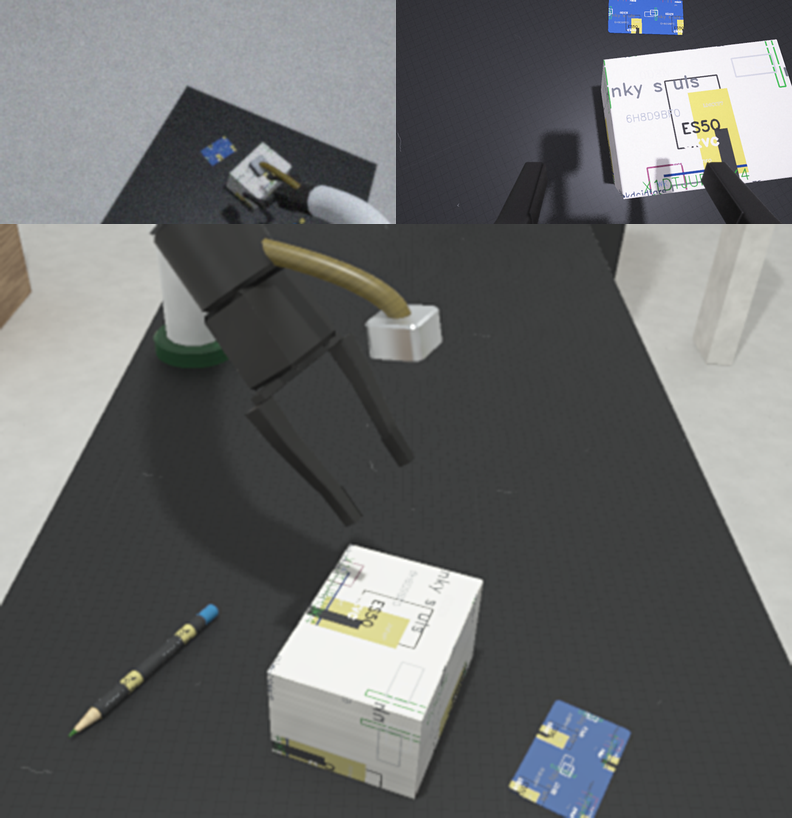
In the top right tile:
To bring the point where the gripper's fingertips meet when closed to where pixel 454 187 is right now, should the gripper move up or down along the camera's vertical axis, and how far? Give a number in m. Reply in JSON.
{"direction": "down", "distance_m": 0.048}

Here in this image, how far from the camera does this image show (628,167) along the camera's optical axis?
0.143 m

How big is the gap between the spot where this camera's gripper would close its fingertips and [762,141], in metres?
0.113

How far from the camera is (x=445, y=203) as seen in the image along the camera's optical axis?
21.0 cm

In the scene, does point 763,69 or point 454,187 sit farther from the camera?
point 454,187

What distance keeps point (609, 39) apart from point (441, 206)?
9.55 inches

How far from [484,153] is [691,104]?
0.648 feet

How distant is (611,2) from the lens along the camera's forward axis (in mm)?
253

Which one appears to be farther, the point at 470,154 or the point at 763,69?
the point at 470,154

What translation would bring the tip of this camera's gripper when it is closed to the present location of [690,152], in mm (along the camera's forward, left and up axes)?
(51, -51, -1)

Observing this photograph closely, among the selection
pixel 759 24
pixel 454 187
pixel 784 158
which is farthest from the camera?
pixel 759 24

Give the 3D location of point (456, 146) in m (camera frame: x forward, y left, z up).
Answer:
(0.221, 0.141, -0.036)

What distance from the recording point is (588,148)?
22.0 centimetres

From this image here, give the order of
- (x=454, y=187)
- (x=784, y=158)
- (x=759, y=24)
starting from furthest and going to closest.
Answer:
(x=759, y=24) → (x=454, y=187) → (x=784, y=158)

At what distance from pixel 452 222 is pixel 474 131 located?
3.45 inches

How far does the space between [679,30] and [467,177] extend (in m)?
0.275

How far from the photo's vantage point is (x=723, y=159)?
14.3cm

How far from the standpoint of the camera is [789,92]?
15.2cm

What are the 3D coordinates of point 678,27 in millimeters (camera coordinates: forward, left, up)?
(246, -96, 96)

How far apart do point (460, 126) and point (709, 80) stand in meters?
0.236

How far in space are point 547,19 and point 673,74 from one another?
16.7 cm

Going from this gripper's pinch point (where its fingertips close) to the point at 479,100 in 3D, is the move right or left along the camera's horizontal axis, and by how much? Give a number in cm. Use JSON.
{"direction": "left", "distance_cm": 13.6}

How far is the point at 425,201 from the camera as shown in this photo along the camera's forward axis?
0.691 ft

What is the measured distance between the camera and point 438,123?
0.741ft

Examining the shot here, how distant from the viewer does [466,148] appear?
0.724 ft

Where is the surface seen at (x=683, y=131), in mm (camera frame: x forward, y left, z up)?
(147, -61, -13)
